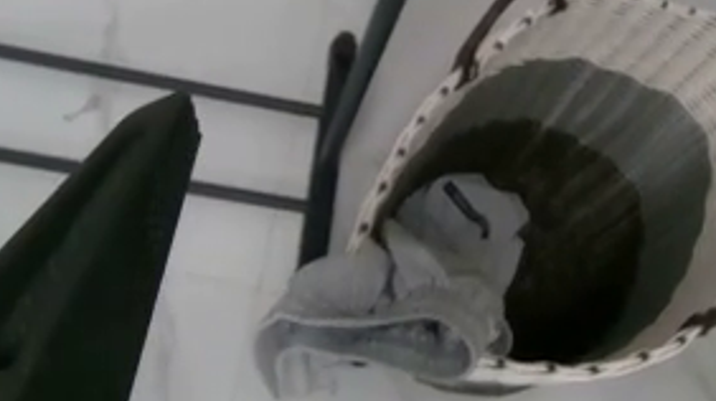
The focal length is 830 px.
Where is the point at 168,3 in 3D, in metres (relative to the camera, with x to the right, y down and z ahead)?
(-0.272, -0.286, 1.200)

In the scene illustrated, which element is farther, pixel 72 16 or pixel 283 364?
pixel 72 16

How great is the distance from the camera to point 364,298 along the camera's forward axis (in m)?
0.654

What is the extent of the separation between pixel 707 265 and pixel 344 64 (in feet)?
1.938

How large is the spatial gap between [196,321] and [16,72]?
0.415 m

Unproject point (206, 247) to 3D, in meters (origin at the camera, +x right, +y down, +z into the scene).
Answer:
(-0.196, 0.059, 1.109)

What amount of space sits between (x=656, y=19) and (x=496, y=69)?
0.582ft

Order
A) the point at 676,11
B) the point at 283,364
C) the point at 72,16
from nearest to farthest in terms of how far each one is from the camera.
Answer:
the point at 283,364 < the point at 676,11 < the point at 72,16

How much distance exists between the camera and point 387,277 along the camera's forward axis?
0.663 metres

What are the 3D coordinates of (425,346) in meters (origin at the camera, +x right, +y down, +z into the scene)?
(0.051, 0.108, 0.625)

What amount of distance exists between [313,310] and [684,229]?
491 mm

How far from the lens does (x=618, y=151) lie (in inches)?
41.27

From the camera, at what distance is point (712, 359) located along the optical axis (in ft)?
3.867

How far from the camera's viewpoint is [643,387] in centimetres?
114.9

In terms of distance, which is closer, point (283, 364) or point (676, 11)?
point (283, 364)

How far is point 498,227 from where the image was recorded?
1137 mm

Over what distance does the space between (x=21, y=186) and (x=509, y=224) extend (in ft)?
2.105

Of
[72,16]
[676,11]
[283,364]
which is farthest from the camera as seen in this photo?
[72,16]

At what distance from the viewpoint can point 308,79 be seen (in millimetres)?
1202

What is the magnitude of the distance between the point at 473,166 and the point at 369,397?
337 mm

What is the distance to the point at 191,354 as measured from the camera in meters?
1.069

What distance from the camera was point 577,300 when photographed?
3.602ft
